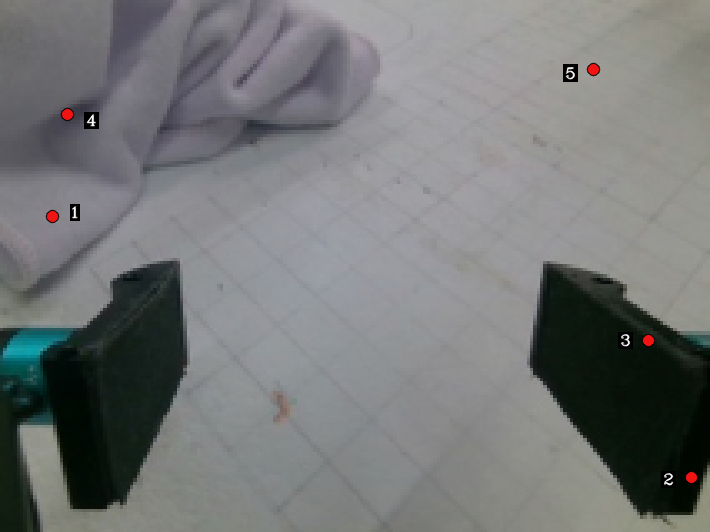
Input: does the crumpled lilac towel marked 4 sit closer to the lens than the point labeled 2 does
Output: No
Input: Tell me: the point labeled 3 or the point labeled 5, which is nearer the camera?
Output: The point labeled 3
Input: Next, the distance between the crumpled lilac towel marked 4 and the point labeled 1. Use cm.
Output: Around 4.4 cm
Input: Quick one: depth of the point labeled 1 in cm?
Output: Around 17.6 cm
